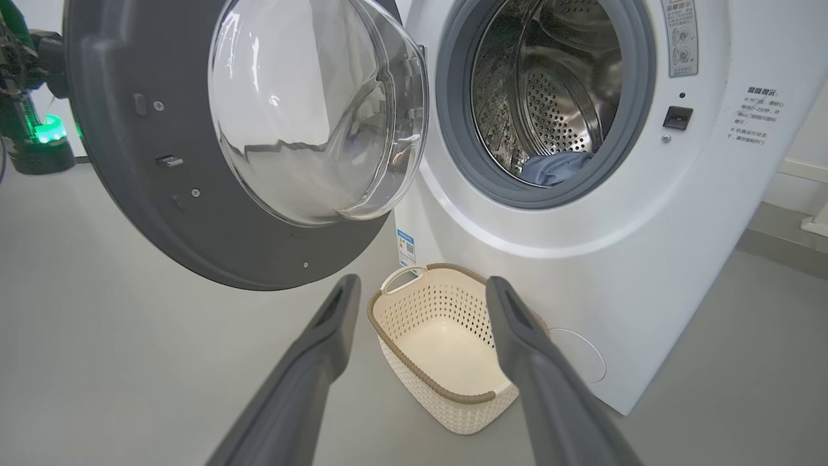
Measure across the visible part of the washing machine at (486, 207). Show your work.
Real size: about 52.2 cm
Opposite edges: (120, 207), (755, 207)
Size in pixels = 755 - 120 = 635 px
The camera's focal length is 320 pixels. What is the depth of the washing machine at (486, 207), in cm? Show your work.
Depth = focal length * real size / size in pixels = 320 * 52.2 / 635 = 26.3 cm
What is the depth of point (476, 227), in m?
0.568
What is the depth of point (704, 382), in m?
0.527
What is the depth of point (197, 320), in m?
0.697
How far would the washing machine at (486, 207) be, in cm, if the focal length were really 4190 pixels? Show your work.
Depth = focal length * real size / size in pixels = 4190 * 52.2 / 635 = 344.4 cm
